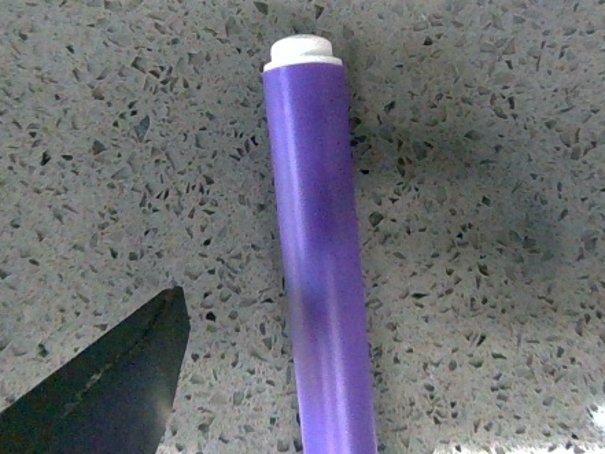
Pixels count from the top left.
Prompt: If I'm looking through this camera, how far away is point (x=380, y=306)? Give it in mm. Digits only.
Response: 118

Prompt: distance from point (x=394, y=192) to point (x=380, y=306)? Give it in mm. Digits only.
Response: 25

Prompt: Based on this photo, what's the distance between point (x=131, y=365) and point (x=294, y=33)? Give it in mm. Digits only.
Response: 71

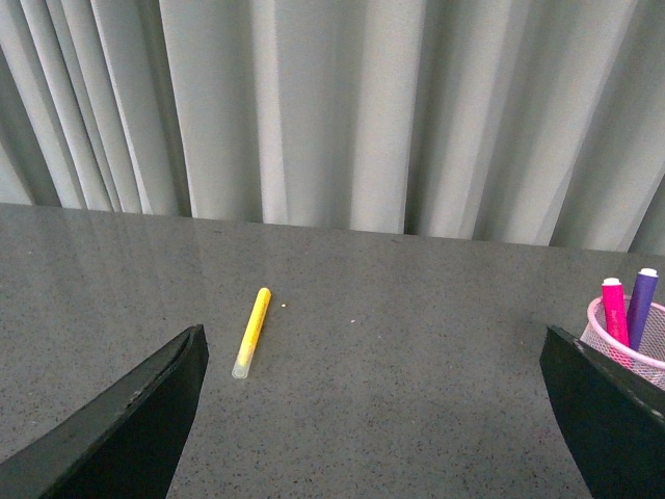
Prompt: If I'm looking through this camera, how far away is point (x=433, y=51)? Give it in mm. Digits only.
Response: 561

Prompt: distance from point (x=370, y=268) to point (x=648, y=221)? Give it in mm. Digits only.
Response: 452

Prompt: Based on this photo, what's the distance between point (x=317, y=376) and point (x=197, y=221)? Give it in mm. Digits only.
Response: 384

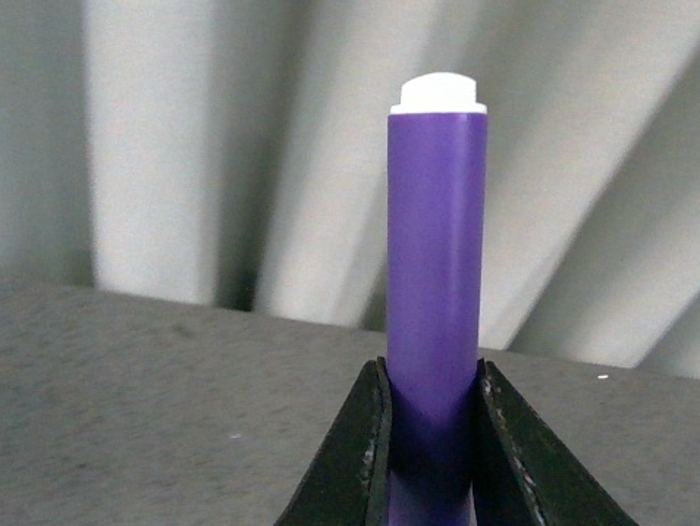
Prompt: If I'm looking through this camera, how far away is point (x=207, y=132)? Give it in mm. Digits only.
Response: 322

Prompt: distance from point (x=122, y=445) to point (x=526, y=234)? Give it in mm. Digits only.
Response: 273

Prompt: Based on this photo, what's the distance between point (x=162, y=18) and point (x=112, y=47)? Give it in mm. Digits only.
Response: 37

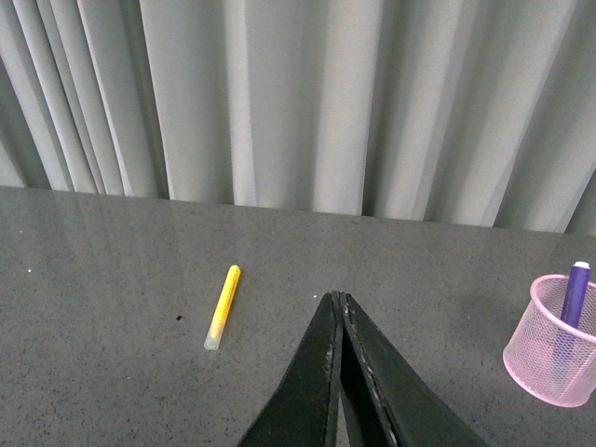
Prompt: If I'm looking through this camera, how far away is point (x=19, y=149)? Give it in mm. Digits only.
Response: 690

Prompt: distance from point (x=452, y=34) to point (x=277, y=237)? Give it in mm. Digits only.
Response: 377

Prompt: Based on this photo, what's the distance between point (x=277, y=264) and point (x=403, y=52)? Give it in mm. Digits only.
Response: 362

